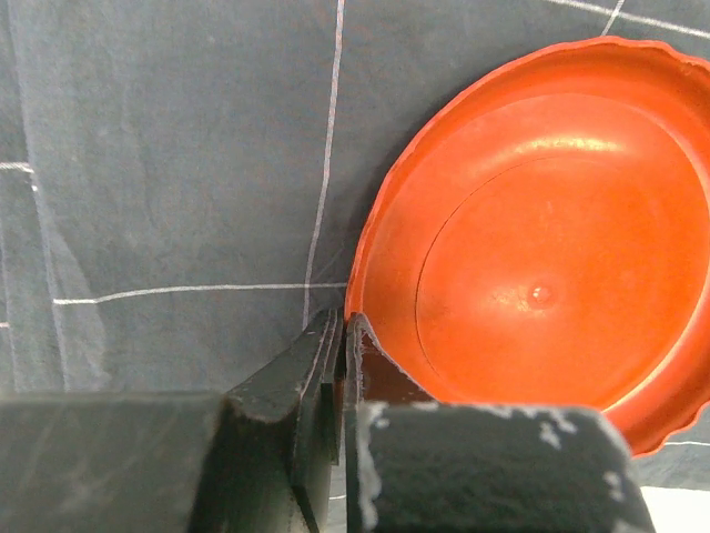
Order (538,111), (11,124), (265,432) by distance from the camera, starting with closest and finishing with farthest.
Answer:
(265,432)
(11,124)
(538,111)

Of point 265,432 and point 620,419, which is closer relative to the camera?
point 265,432

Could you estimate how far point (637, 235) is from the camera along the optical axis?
166 mm

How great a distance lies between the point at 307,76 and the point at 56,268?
8.9cm

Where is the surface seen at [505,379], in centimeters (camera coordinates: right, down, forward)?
(5.9, 4.4, 17.5)

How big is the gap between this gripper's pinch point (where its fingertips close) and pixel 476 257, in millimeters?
51

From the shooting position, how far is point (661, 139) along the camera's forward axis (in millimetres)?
153

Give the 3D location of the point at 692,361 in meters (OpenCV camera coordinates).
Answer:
(0.144, 0.039, 0.186)

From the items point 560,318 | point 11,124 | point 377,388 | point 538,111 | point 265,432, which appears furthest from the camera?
point 560,318

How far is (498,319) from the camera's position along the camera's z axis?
0.545 feet

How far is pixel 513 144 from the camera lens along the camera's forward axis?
14.3 centimetres

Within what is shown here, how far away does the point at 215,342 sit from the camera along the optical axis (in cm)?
14.6

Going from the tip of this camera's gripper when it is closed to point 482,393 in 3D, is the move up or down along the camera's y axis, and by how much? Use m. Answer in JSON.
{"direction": "down", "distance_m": 0.033}

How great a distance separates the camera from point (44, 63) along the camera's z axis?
0.103m

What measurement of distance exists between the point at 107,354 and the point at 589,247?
0.173 m

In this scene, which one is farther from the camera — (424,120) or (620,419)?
(620,419)

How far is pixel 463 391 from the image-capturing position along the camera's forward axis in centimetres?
17.1

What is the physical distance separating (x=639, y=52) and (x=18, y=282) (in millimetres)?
196

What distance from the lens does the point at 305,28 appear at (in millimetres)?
115

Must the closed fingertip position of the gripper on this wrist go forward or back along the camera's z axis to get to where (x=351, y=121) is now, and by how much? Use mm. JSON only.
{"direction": "back", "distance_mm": 21}

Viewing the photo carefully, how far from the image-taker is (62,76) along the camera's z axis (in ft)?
0.343

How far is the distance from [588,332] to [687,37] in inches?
4.33

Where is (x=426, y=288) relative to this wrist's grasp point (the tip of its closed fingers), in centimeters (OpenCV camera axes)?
(2.8, -1.0, 0.5)

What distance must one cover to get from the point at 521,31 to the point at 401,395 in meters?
0.116

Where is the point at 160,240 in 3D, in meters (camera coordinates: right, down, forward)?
(-0.058, -0.009, 0.127)

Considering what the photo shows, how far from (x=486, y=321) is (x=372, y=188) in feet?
0.226

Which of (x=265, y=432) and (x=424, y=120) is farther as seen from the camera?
(x=424, y=120)
